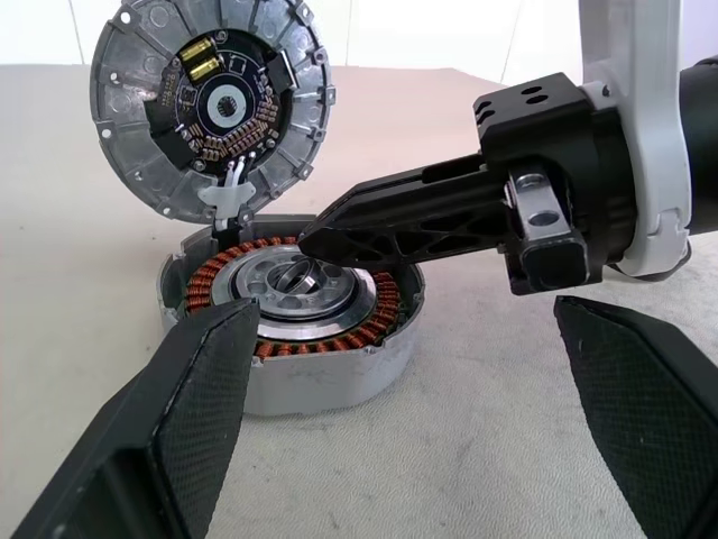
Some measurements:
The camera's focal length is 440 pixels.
Could you figure out which of the spot at pixel [200, 359] and the spot at pixel [360, 434] is farther away?
The spot at pixel [360, 434]
Estimate the distance from the camera to the spot at pixel [543, 392]. (Unit: cm) A rough figure will do.
15 centimetres
What's the camera's distance to the spot at pixel [336, 270]? (Unit: cm) A rough figure will do.
15 centimetres
How much larger is the depth of the spot at pixel [528, 158] than that of the spot at pixel [164, 348]? (Unit: cm) A rough figure will do.
4 centimetres
